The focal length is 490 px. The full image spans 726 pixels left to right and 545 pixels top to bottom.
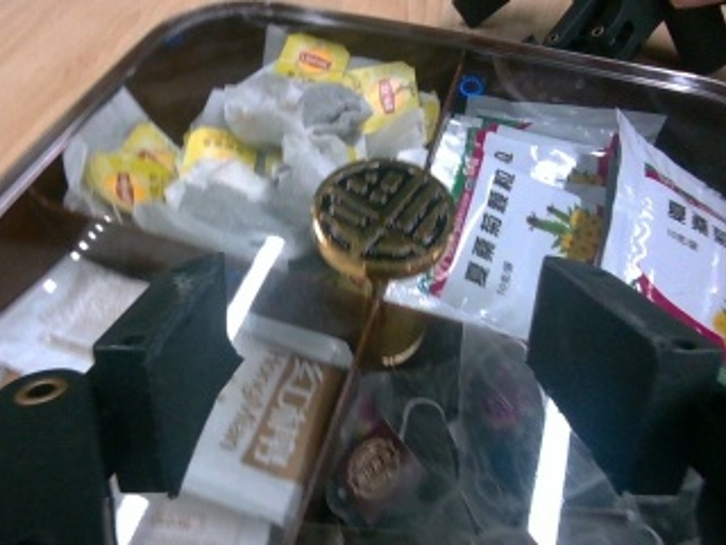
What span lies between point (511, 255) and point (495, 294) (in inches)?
0.59

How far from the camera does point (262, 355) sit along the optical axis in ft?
0.524

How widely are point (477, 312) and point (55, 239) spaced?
15.0 cm

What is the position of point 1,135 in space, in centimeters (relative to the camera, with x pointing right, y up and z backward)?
(-19.7, 7.5, -25.6)

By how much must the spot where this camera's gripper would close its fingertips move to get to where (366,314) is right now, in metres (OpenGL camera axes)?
(-0.002, -0.005, -0.035)

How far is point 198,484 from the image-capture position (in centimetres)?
12.5

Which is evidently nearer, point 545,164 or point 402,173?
point 402,173

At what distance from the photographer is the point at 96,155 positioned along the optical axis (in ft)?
0.553

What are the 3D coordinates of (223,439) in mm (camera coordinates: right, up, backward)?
(-39, -47, -135)

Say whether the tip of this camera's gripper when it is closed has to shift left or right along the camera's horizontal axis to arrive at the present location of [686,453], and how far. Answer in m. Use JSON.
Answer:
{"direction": "right", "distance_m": 0.043}

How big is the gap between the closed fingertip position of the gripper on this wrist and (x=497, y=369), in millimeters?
44

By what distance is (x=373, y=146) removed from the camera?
0.210m

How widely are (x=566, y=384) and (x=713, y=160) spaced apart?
0.529ft

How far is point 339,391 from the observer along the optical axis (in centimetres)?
15.4

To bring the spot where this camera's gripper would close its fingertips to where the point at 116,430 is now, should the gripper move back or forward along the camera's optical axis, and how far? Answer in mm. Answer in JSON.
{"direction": "back", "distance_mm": 43}

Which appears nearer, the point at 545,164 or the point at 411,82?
the point at 545,164

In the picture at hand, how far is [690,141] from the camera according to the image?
203mm

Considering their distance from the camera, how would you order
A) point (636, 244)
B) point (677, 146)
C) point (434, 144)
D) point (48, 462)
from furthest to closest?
point (677, 146) → point (434, 144) → point (636, 244) → point (48, 462)

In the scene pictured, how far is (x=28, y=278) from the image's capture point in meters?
0.166

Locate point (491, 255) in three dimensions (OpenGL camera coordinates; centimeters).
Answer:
(4.1, 0.5, -16.1)

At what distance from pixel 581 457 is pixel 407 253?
0.238ft

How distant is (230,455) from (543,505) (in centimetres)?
8.1

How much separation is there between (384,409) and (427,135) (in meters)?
0.104

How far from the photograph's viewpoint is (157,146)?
0.614 feet

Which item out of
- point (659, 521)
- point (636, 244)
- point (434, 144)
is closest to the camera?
point (659, 521)

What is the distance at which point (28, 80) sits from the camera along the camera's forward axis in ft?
0.927

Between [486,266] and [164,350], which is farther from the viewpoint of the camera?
[486,266]
